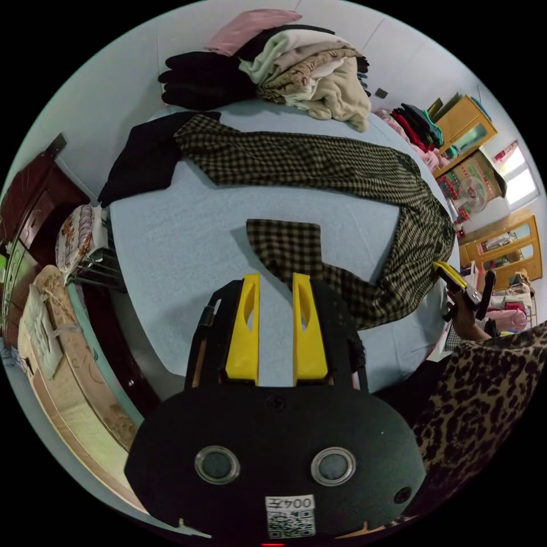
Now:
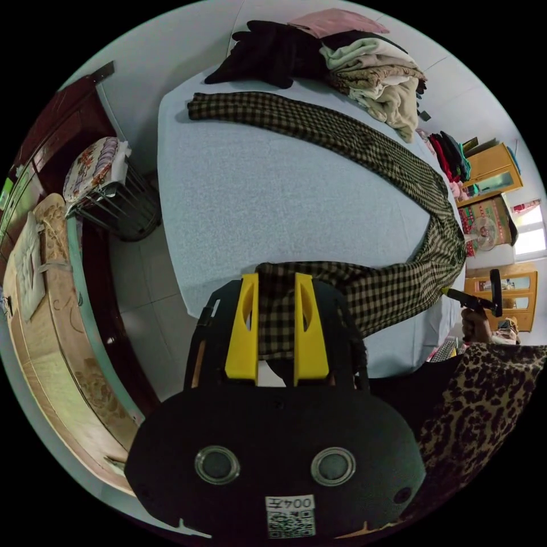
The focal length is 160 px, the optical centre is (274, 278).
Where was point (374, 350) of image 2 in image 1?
hidden
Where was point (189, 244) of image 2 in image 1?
[152, 323]
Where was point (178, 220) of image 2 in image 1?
[141, 305]
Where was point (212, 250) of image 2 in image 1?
[169, 326]
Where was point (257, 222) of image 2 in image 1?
[195, 295]
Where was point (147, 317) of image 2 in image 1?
hidden
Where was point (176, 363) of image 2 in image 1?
hidden
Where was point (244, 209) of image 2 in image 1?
[183, 287]
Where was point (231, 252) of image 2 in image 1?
[181, 325]
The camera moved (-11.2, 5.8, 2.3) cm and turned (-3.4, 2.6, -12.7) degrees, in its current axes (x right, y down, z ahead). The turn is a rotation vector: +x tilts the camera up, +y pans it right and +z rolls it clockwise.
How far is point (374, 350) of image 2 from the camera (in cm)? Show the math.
Match in image 1: hidden, so can't triangulate
Depth by eye: about 24.6 cm
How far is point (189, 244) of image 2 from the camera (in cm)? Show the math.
Match in image 1: (152, 323)
Lens distortion: too large to triangulate
Depth by eye: about 18.4 cm
